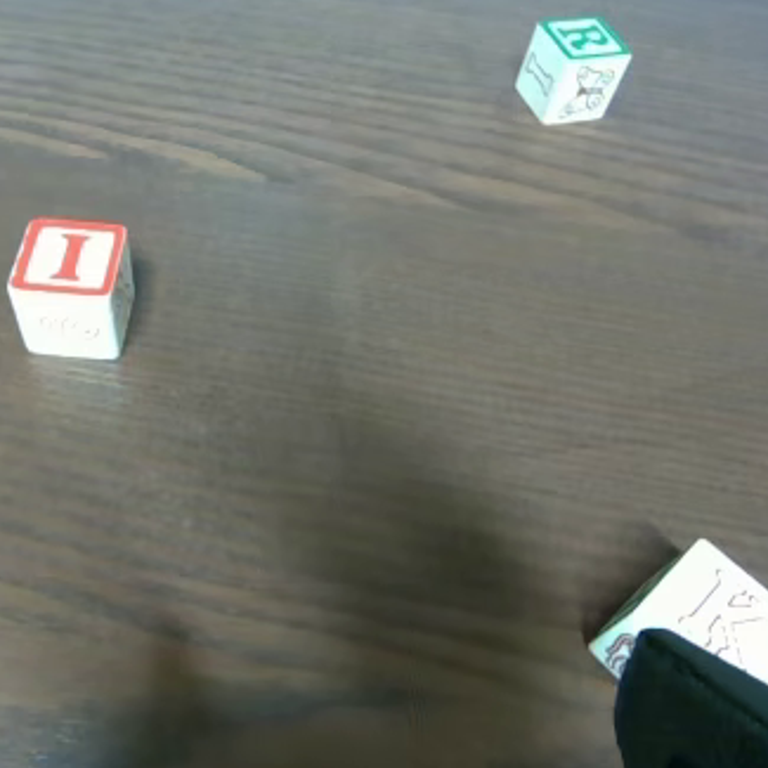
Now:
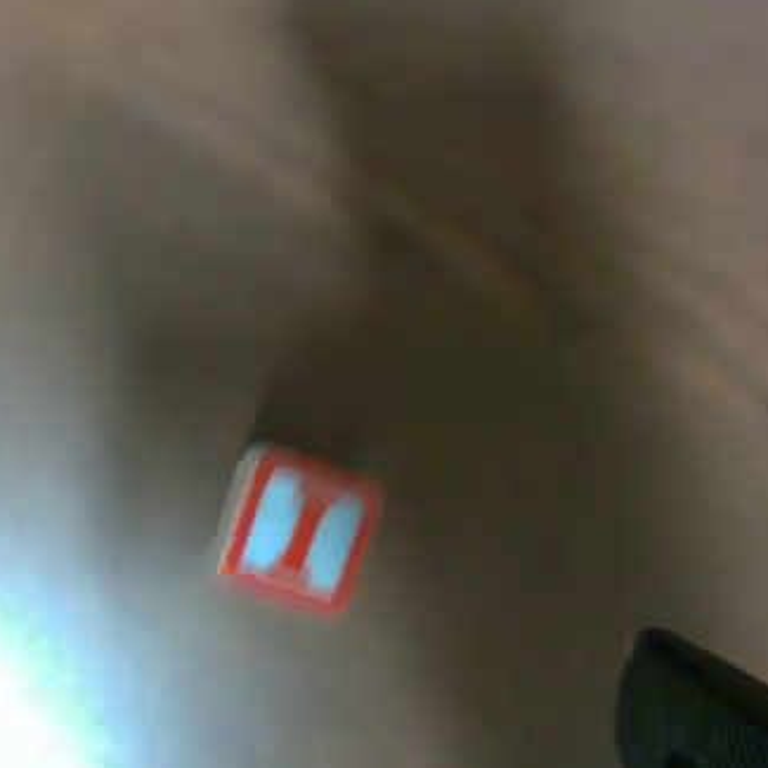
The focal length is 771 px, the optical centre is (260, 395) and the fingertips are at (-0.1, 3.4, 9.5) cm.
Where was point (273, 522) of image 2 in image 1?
[46, 254]
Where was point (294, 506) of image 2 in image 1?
[61, 244]
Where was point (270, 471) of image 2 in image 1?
[39, 230]
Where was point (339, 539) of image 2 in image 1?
[99, 254]
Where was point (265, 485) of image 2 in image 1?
[37, 236]
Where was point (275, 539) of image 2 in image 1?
[49, 264]
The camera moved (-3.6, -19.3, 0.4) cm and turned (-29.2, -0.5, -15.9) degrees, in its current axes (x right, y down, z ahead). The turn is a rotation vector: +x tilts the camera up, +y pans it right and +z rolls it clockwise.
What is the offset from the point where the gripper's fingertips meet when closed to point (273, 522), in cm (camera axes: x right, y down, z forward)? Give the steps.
Same point in image 1: (46, 254)
Lens distortion: small
With the camera's turn undone = (46, 254) rotated by (29.2, 0.5, 15.9) degrees = (117, -314)
Parallax in y = -314 - 522 = -836 px
Pixels from centre = -314 - 395 = -709 px
Depth = (focal length · move down - pixels from centre · move ahead) / parallax = (771 · (-19.3) - (-709) · 0.4) / (-836) = (-14880.3 - (-283.6)) / (-836) = -14596.7 / (-836) = 17.5 cm
Right of the camera = (x - centre x) · depth / focal length = (273 - 260) · 17.5 / 771 = 0.3 cm
Down from the camera = (y - centre y) · depth / focal length = (522 - 395) · 17.5 / 771 = 2.9 cm
From the fingertips = (right, down, depth) - fingertips = (0.3, 2.9, 17.5) - (-0.1, 3.4, 9.5) = (0.4, -0.5, 8.0) cm
Would closing now pinch that exact spot? no
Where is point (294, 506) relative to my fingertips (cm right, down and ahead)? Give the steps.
Same point in image 1: (61, 244)
Lens distortion: small
With the camera's turn undone = (61, 244) rotated by (29.2, 0.5, 15.9) degrees = (138, -324)
Parallax in y = -324 - 506 = -830 px
Pixels from centre = -324 - 395 = -719 px
Depth = (focal length · move down - pixels from centre · move ahead) / parallax = (771 · (-19.3) - (-719) · 0.4) / (-830) = (-14880.3 - (-287.6)) / (-830) = -14592.7 / (-830) = 17.6 cm
Right of the camera = (x - centre x) · depth / focal length = (294 - 260) · 17.6 / 771 = 0.8 cm
Down from the camera = (y - centre y) · depth / focal length = (506 - 395) · 17.6 / 771 = 2.5 cm
From the fingertips = (right, down, depth) - fingertips = (0.8, 2.5, 17.6) - (-0.1, 3.4, 9.5) = (0.9, -0.9, 8.1) cm
Would closing now pinch that exact spot? no
